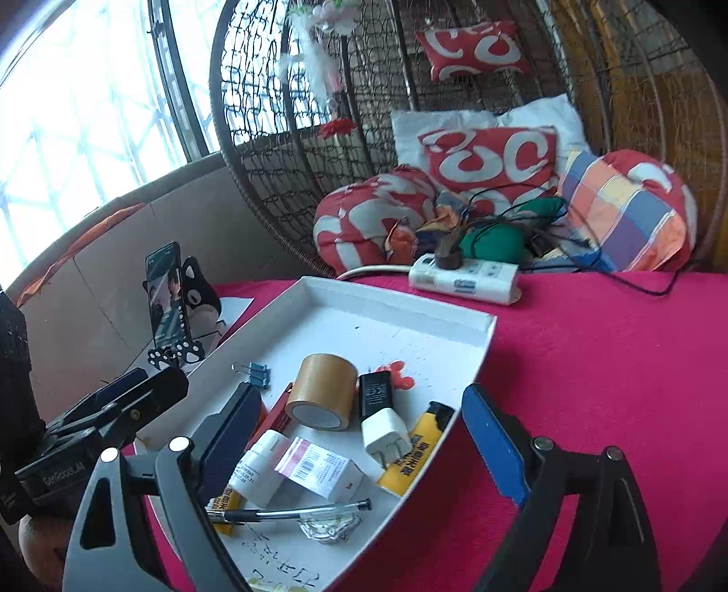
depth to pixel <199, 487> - 5.6 cm
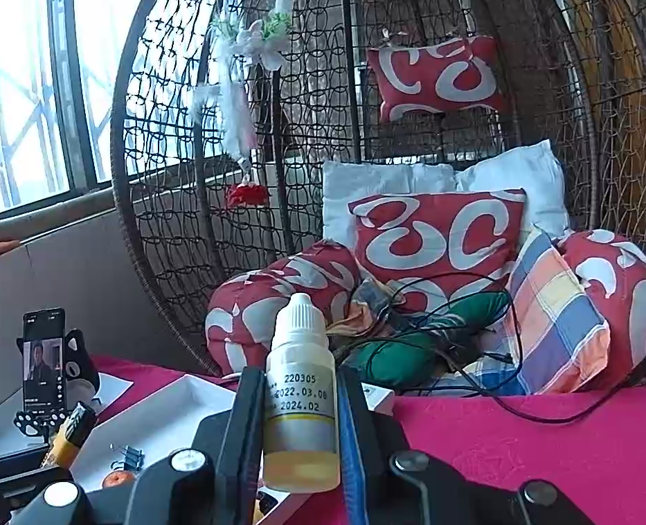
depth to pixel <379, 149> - 107.9 cm
